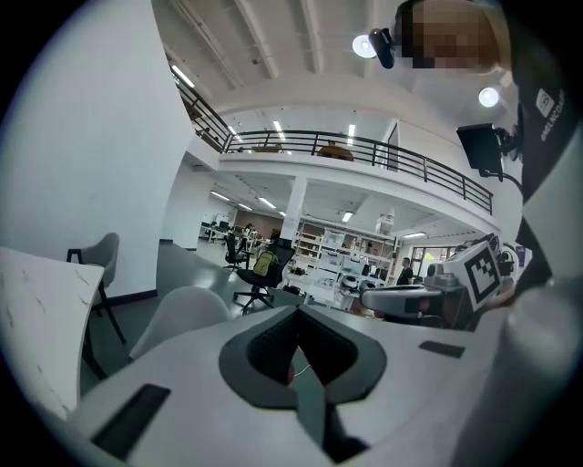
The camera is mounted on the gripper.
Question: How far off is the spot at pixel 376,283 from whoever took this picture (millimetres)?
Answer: 2331 millimetres

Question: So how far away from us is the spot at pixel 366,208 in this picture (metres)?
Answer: 3.739 metres

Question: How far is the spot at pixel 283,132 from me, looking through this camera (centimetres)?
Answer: 305.3 centimetres

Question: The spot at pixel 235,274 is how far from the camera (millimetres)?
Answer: 3118 millimetres

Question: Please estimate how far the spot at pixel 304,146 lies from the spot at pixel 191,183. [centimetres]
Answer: 365.2 centimetres

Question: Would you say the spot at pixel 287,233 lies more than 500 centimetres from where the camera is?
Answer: No

